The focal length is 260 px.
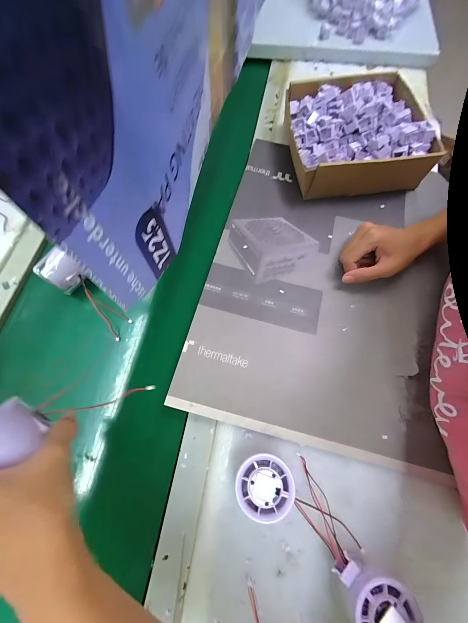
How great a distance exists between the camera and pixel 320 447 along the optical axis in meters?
0.309

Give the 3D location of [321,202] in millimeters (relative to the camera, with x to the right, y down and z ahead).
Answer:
(151, -187, 453)

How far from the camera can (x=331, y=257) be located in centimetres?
40.8

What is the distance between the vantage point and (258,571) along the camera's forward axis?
273 mm

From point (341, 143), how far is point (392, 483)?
51.4cm

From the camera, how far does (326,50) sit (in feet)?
1.893

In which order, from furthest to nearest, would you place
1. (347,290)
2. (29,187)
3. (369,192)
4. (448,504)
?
(369,192)
(347,290)
(448,504)
(29,187)

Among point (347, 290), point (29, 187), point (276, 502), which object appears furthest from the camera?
point (347, 290)

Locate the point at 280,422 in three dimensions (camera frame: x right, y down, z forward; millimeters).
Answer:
(57, 135, 323)

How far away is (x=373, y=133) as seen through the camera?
1.433 ft

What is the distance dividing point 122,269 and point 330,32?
0.816 meters

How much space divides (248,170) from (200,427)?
0.429m

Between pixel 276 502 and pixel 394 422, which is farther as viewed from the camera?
pixel 394 422

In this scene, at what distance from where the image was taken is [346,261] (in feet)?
1.214

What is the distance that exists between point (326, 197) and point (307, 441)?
15.04 inches

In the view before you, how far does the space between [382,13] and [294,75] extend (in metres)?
0.215

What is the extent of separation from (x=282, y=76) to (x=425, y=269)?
545 mm

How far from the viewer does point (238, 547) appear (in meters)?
0.281

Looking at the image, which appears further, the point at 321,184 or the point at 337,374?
the point at 321,184

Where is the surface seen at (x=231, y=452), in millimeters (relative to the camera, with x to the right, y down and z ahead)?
(-3, 166, 311)

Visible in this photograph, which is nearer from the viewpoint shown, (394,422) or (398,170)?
(394,422)

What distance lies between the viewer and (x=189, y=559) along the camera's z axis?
11.10 inches

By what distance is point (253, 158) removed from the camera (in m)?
0.485
